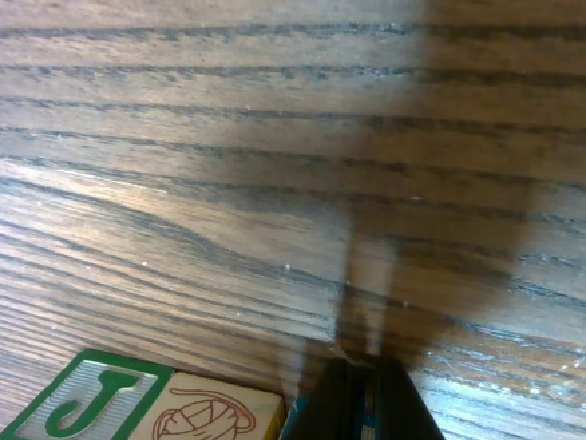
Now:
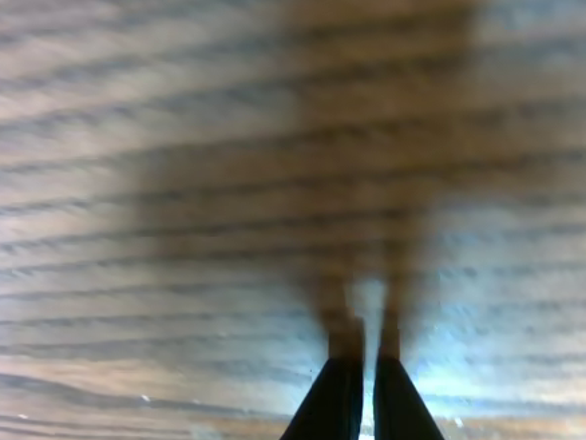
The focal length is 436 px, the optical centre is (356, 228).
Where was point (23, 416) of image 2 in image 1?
[145, 264]
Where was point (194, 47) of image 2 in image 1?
out of view
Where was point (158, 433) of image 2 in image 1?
[289, 312]
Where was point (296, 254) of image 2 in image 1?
[561, 92]
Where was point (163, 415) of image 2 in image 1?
[302, 291]
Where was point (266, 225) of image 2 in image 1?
[535, 39]
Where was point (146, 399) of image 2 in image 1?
[288, 268]
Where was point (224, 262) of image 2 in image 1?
[450, 92]
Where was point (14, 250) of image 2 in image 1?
[178, 41]
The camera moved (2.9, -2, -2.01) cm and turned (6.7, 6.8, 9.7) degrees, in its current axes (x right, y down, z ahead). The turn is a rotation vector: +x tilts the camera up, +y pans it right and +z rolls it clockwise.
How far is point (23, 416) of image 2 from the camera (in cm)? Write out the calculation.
Same point in image 1: (145, 264)
Lens distortion: small
Without the rotation = (145, 264) rotated by (-6.7, -6.8, -9.7) degrees = (86, 363)
Parallax in x = 86 - 23 = 63 px
Pixels from centre = 86 - 356 = -270 px
Depth = (focal length * move right - pixels from centre * move ahead) / parallax = (436 * 2.9 - (-270) * (-2.01)) / 63 = (1264.4 - 542.7) / 63 = 721.7 / 63 = 11.5 cm
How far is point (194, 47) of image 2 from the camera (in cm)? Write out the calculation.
Same point in image 1: out of view, so can't triangulate
Depth by eye ≈ 6.7 cm
